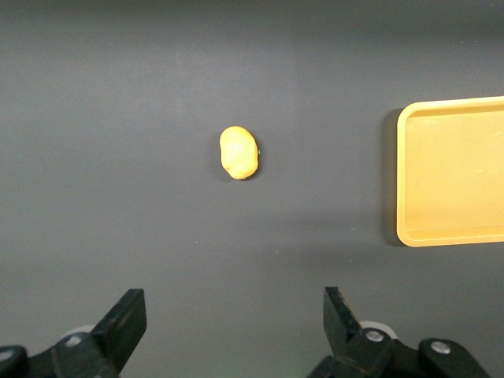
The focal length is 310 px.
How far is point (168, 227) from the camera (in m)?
0.604
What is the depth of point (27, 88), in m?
0.567
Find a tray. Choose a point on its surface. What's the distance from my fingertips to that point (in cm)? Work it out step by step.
Where the fingertips would meet: at (235, 307), depth ≈ 16.4 cm
Tray: at (450, 141), depth ≈ 56.0 cm
Forward = object depth - fingertip depth = 56.0 - 16.4 = 39.6 cm
Right of the fingertips ≈ 37.3 cm
Down from the fingertips ≈ -15.7 cm
Straight-line distance = sqrt(forward^2 + right^2 + down^2) = sqrt(39.6^2 + 37.3^2 + (-15.7)^2) = 56.6 cm
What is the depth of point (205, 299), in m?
0.627
